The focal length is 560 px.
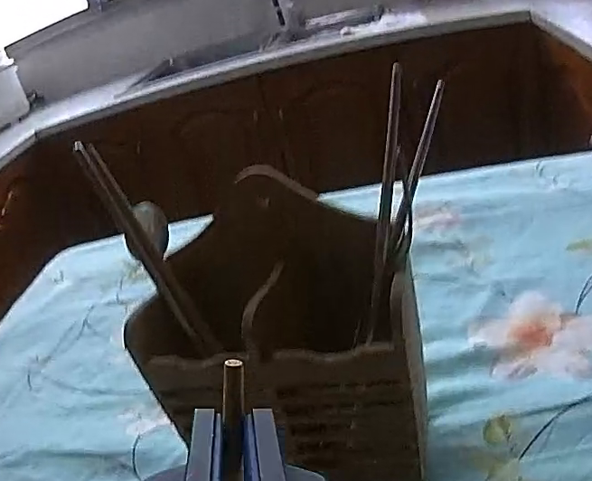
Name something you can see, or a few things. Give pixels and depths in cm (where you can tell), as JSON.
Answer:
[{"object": "single pale wooden chopstick", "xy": [233, 438]}, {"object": "wooden utensil caddy", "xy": [310, 375], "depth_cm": 27.1}]

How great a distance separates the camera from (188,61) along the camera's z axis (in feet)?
5.96

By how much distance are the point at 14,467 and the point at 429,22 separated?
4.163 feet

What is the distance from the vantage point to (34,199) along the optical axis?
1508mm

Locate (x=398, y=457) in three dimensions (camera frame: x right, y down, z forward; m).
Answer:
(0.060, 0.120, 0.294)

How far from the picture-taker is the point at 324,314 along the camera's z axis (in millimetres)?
314

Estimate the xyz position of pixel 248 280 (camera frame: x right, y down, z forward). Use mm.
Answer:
(-27, 23, 320)

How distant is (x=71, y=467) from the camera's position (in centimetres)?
38.2

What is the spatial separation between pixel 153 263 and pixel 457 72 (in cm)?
118.4

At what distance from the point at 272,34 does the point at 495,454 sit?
1.62m

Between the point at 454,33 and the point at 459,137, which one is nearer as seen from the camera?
the point at 454,33

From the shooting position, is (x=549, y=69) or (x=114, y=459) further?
(x=549, y=69)

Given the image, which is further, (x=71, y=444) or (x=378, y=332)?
(x=71, y=444)

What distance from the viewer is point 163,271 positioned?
31.6 cm

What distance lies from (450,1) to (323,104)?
0.51 m

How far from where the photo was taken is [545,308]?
0.41 meters

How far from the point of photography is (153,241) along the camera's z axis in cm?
31.5

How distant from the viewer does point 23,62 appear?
81.90 inches
